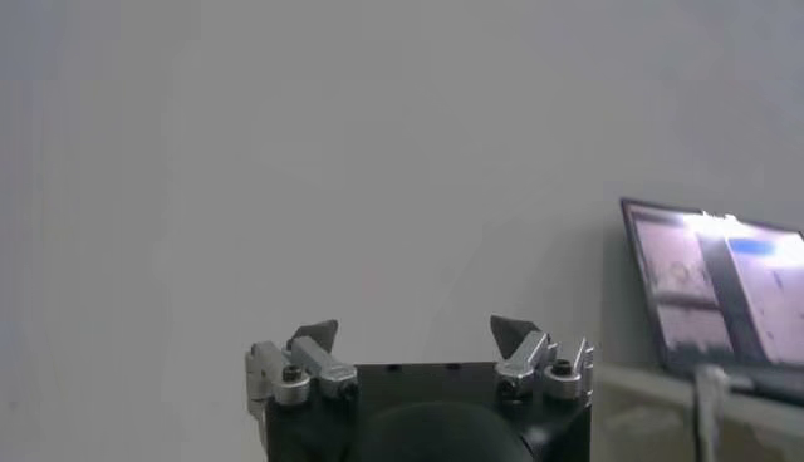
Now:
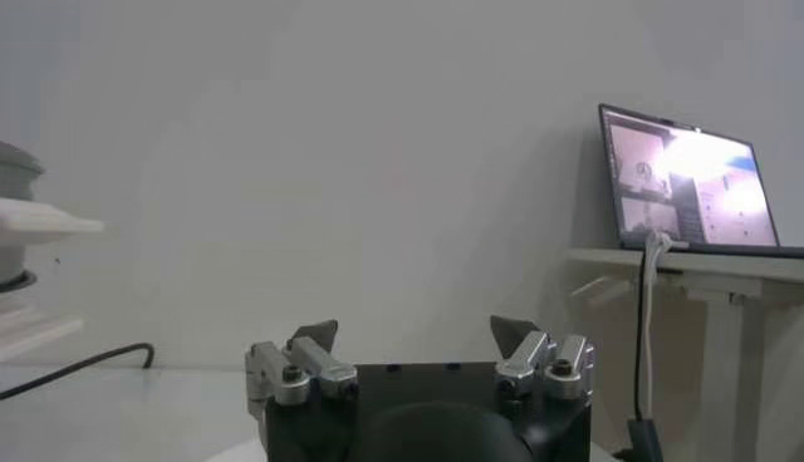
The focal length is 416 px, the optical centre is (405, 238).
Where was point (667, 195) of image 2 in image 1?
[710, 298]
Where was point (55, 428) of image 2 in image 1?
out of view
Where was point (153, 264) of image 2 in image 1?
[120, 406]
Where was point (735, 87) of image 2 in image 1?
[769, 169]
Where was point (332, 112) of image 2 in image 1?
[326, 225]
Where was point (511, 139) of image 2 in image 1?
[526, 242]
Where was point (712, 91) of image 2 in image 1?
[744, 175]
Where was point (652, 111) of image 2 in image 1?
[679, 201]
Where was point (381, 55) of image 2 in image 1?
[379, 162]
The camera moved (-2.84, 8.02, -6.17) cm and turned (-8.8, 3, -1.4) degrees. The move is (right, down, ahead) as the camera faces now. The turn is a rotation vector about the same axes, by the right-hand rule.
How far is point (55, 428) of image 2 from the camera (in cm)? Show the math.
Same point in image 1: out of view, so can't triangulate
Estimated depth ~ 36.0 cm
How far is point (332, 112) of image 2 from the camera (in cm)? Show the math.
Same point in image 1: (326, 225)
Lens distortion: small
With the camera's turn undone = (326, 225) rotated by (8.8, -3, 1.4) degrees = (303, 157)
Disparity in y = 157 - 112 = 45 px
Pixels from centre = 157 - 238 = -81 px
Depth = (focal length * move down - pixels from centre * move ahead) / disparity = (416 * 8.02 - (-81) * (-6.17)) / 45 = (3336.32 - 499.77) / 45 = 2836.55 / 45 = 63.0 cm
